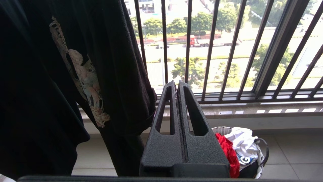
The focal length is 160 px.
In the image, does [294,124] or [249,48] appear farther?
[294,124]

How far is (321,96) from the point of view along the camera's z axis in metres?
1.110

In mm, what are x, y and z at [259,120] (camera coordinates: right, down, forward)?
(704, 200, 1152)

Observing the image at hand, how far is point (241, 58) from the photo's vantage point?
0.982m

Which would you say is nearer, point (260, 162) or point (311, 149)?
point (260, 162)

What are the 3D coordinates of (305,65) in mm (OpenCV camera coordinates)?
(904, -165, 1006)

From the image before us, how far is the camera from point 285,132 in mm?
1248

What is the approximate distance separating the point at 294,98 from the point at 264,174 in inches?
21.79

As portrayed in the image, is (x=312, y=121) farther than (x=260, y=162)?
Yes

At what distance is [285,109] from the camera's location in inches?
43.95

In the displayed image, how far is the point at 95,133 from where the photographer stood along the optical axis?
1310 millimetres

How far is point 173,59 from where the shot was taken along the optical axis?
987 millimetres

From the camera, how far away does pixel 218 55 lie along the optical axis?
0.962 metres

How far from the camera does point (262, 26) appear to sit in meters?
0.833

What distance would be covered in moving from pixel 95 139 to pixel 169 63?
892 millimetres

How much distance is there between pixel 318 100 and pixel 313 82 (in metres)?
0.132

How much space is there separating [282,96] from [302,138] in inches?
15.73

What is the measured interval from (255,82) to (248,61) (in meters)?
0.235

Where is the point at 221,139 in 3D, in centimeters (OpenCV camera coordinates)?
(30.5, 23.5, 80.6)

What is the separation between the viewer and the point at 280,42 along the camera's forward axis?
892 millimetres

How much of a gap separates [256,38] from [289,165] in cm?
89.5
